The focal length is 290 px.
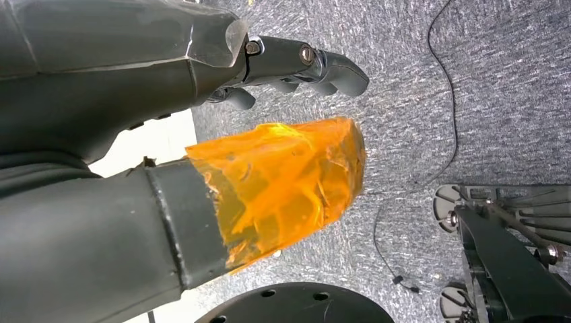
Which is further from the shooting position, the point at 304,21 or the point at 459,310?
the point at 304,21

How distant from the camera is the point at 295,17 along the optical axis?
0.689 metres

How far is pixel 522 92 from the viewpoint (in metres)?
0.408

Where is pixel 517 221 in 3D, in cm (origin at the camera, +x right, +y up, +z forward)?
(32.7, -8.1, 40.7)

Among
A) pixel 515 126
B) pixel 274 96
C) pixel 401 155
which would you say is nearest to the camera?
pixel 515 126

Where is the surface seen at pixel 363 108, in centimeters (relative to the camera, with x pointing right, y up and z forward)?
(16.1, 11.3, 59.9)

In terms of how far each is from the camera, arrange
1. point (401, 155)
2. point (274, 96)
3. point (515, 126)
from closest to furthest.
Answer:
point (515, 126)
point (401, 155)
point (274, 96)

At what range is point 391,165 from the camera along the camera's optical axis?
0.575 meters

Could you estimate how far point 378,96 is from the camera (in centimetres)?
57.1

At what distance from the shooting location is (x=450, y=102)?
1.567ft

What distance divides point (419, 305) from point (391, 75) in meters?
0.459

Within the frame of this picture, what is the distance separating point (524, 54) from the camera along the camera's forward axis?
1.311 feet

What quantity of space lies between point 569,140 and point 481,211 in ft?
0.460

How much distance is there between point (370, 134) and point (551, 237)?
1.052 feet

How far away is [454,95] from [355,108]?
0.193 meters

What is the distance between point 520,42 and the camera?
0.401 meters

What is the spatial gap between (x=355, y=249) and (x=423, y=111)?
346 millimetres

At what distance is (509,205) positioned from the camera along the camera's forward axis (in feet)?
1.373

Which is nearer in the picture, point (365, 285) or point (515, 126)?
point (515, 126)

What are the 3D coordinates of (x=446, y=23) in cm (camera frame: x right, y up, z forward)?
(25.9, 22.6, 46.3)

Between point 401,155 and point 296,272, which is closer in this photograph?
point 401,155

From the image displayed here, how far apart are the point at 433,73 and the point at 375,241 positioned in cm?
35.8

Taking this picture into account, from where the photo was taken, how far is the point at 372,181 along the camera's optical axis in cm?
61.3
